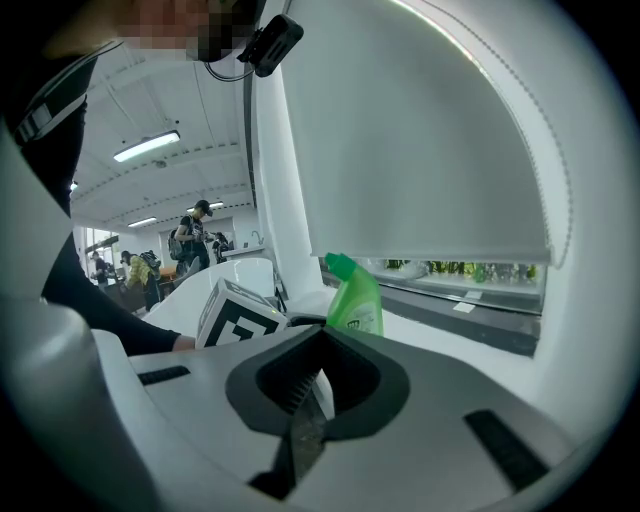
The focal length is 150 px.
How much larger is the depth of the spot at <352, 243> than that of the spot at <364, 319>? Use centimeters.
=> About 23.9 cm further away.
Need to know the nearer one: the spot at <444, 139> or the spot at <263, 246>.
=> Should be the spot at <444, 139>.
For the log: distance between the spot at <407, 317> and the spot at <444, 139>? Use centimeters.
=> Just about 40.4 cm.
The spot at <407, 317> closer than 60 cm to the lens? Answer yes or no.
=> yes
